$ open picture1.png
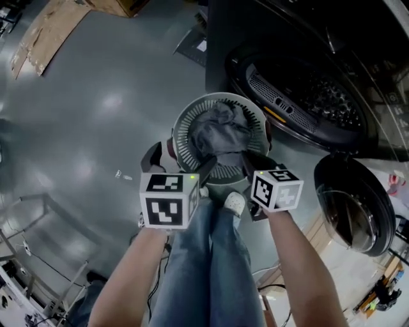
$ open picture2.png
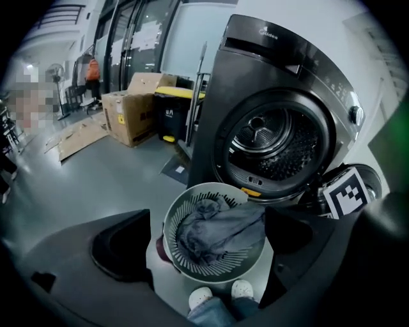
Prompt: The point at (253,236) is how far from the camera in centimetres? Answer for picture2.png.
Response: About 28.5 cm

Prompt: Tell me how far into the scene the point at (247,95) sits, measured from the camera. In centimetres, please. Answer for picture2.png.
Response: About 20.2 cm

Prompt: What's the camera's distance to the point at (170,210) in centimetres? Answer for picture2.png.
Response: About 26.6 cm

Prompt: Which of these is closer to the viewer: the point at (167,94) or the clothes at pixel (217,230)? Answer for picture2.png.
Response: The clothes at pixel (217,230)

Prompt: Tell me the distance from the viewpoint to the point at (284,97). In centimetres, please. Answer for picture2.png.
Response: About 17.5 cm

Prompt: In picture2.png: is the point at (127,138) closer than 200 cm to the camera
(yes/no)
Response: Yes

